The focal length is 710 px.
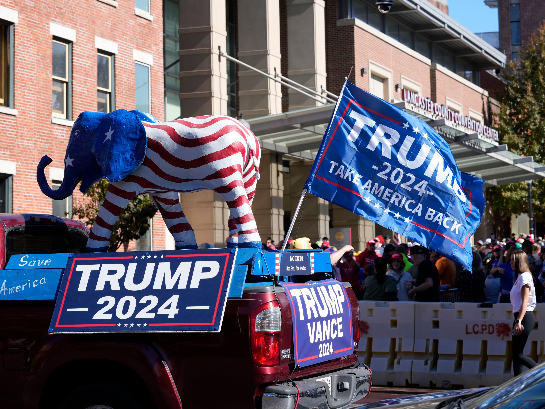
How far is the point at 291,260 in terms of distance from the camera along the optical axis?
5.32 metres

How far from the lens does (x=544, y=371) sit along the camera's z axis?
3.34 m

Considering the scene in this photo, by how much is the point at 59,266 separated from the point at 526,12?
70866 millimetres

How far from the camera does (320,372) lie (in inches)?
204

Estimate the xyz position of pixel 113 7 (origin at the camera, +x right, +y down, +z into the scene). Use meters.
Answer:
(-4.43, -5.49, 19.77)

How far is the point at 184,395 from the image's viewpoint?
4645 millimetres

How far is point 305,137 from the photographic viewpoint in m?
25.7

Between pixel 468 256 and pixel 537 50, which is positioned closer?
pixel 468 256

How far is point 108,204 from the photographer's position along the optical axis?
6.08 m

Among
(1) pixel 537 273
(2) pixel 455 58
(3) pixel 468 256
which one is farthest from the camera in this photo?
(2) pixel 455 58

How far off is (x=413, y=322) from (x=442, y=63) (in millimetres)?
34149

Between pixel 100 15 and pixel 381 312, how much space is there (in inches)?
510

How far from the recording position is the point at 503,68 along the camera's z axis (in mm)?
48447

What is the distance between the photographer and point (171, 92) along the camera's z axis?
87.0ft

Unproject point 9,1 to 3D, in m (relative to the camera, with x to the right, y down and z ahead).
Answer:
(-6.28, -4.85, 16.95)

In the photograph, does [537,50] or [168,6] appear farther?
[537,50]

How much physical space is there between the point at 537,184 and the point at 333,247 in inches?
1243

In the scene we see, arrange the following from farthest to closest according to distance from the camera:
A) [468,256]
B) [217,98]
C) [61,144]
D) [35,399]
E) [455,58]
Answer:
[455,58] > [217,98] > [61,144] > [468,256] > [35,399]

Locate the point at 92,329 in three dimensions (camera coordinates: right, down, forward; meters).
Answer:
(-1.22, 0.85, 4.81)

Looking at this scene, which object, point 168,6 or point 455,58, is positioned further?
point 455,58

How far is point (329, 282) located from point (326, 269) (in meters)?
0.27

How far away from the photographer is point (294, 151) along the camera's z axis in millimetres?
27166

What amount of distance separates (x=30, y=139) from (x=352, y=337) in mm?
13671
